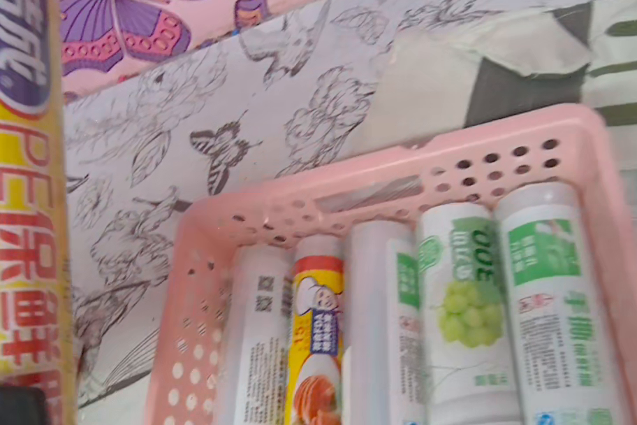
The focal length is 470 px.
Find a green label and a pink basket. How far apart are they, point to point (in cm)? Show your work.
Green label: at (545, 255), depth ≈ 24.2 cm
Pink basket: at (475, 165), depth ≈ 26.2 cm
Difference across the image ≈ 5.6 cm
Depth difference = 26.2 - 24.2 = 2.0 cm
Distance = √(difference across the image² + depth difference²) = √(5.6² + 2.0²) = 5.9 cm
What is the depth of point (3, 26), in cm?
14.0
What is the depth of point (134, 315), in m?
0.416
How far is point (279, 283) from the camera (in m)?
0.319
